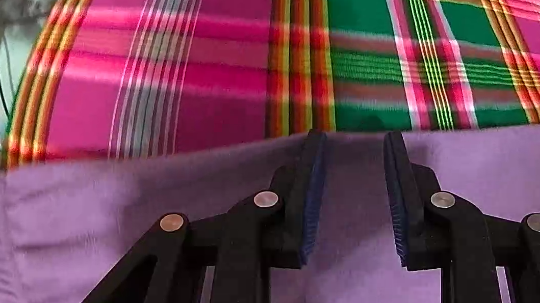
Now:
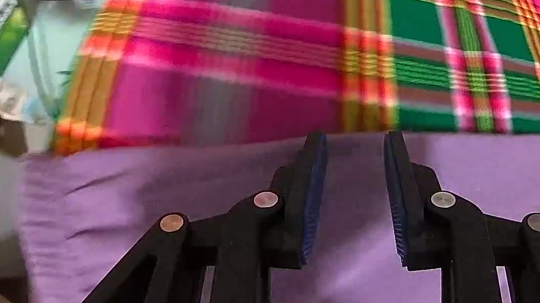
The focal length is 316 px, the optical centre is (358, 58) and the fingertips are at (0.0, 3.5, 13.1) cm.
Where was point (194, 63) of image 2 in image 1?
[132, 73]
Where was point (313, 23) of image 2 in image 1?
[254, 22]
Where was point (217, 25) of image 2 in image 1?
[158, 32]
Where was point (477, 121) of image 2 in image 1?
[437, 116]
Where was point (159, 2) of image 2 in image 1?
[100, 13]
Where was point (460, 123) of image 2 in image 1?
[416, 119]
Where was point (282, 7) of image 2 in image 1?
[223, 9]
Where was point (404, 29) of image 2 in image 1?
[349, 22]
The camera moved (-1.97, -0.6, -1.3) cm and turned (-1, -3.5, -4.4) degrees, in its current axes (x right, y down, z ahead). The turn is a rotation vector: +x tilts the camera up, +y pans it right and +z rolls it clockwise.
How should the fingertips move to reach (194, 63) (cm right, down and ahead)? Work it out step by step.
Same point in image 1: (132, 73)
Lens distortion: too large to triangulate
Depth ≈ 14.2 cm
Right of the camera ≈ -8.2 cm
Down from the camera ≈ 0.2 cm
Offset = (right, down, depth) - fingertips = (-8.2, 0.2, 14.2) - (0.0, 3.5, 13.1) = (-8.2, -3.3, 1.1) cm
Between the fingers? no
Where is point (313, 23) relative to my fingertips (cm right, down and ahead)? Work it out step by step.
Same point in image 1: (254, 22)
Lens distortion: too large to triangulate
Depth ≈ 17.2 cm
Right of the camera = (x - centre x) · depth / focal length = (313 - 358) · 17.2 / 316 = -2.4 cm
Down from the camera = (y - centre y) · depth / focal length = (23 - 58) · 17.2 / 316 = -1.9 cm
Offset = (right, down, depth) - fingertips = (-2.4, -1.9, 17.2) - (0.0, 3.5, 13.1) = (-2.4, -5.4, 4.1) cm
Between the fingers? no
